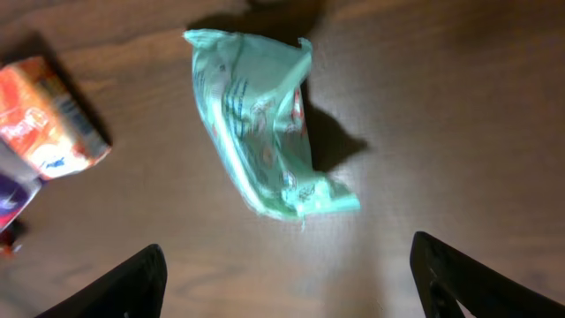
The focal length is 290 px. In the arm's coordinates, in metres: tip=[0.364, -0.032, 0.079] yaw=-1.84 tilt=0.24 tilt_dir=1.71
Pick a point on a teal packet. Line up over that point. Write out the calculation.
Teal packet: pixel (250, 69)
Going straight down, the gripper lands at: (306, 169)
Offset right in the image ~ -0.029 m
Offset up in the image ~ 0.048 m
Image right, in the arm's axes = (cos(yaw), sin(yaw)) = (cos(-1.84), sin(-1.84)) = (-0.266, -0.964)
Image up, in the arm's axes = (-sin(yaw), cos(yaw)) = (0.964, -0.266)
Move = offset right * image right + offset up * image up = -0.029 * (-0.266, -0.964) + 0.048 * (0.964, -0.266) = (0.054, 0.015) m
Goal = tip + move = (0.364, -0.032) + (0.054, 0.015) = (0.418, -0.017) m
Distance to move = sqrt(0.054**2 + 0.015**2) = 0.056 m
Lined up already (within 0.02 m)? 0.056 >= 0.02, so no
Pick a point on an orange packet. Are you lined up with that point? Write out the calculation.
Orange packet: pixel (48, 132)
Going straight down, the gripper lands at: (306, 169)
Offset right in the image ~ -0.165 m
Offset up in the image ~ 0.001 m
Image right, in the arm's axes = (cos(yaw), sin(yaw)) = (cos(-1.84), sin(-1.84)) = (-0.266, -0.964)
Image up, in the arm's axes = (-sin(yaw), cos(yaw)) = (0.964, -0.266)
Move = offset right * image right + offset up * image up = -0.165 * (-0.266, -0.964) + 0.001 * (0.964, -0.266) = (0.045, 0.159) m
Goal = tip + move = (0.364, -0.032) + (0.045, 0.159) = (0.409, 0.127) m
Distance to move = sqrt(0.045**2 + 0.159**2) = 0.165 m
Lined up (within 0.02 m)? 0.165 >= 0.02, so no
